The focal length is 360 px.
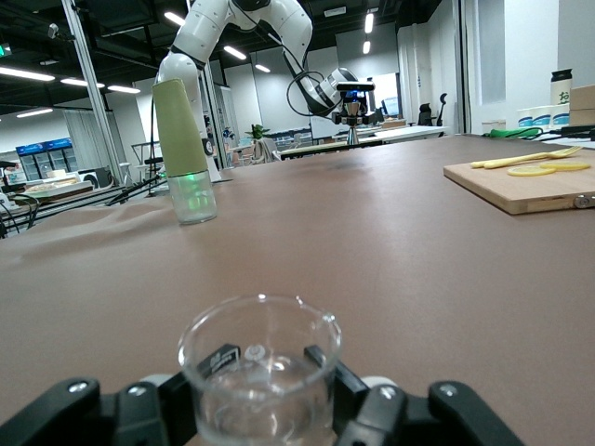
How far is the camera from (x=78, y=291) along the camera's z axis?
36.4 centimetres

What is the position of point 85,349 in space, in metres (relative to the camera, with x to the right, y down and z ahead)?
(-0.147, 0.086, 0.244)

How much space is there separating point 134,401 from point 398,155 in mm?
1146

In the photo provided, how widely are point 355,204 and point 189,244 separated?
25.5 centimetres

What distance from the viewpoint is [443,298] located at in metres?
0.237

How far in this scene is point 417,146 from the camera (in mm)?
1388

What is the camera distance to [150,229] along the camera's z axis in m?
0.610

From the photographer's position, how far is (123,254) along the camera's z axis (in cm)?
48.4

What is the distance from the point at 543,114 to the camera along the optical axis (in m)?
1.374

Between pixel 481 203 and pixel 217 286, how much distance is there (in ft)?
1.119

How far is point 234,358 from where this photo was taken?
5.89 inches

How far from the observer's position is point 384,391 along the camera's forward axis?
110 mm

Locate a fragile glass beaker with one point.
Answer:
(258, 359)

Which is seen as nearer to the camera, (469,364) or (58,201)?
(469,364)

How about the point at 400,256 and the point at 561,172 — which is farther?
the point at 561,172

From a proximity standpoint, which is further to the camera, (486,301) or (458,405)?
(486,301)

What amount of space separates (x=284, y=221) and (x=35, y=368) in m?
0.341

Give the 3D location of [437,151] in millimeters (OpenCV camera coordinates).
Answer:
(424, -224, 1105)
